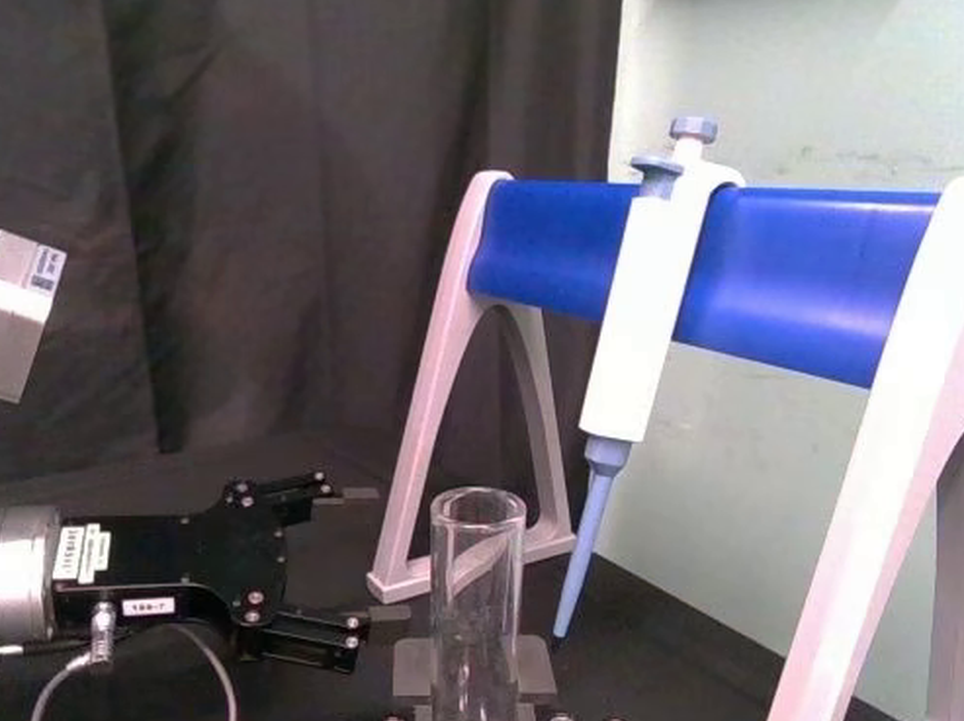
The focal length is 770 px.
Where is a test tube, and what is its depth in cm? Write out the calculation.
Location: (487, 594)
Endpoints: (435, 652), (515, 652)
Size in pixels = 515 − 435 = 80 px
True size ≈ 1.5 cm
Distance = focal length × true size ÷ size in pixels = 770 × 1.5 ÷ 80 = 14.4 cm
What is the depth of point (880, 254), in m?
0.269
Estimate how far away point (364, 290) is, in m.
0.825
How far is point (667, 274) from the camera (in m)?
0.316
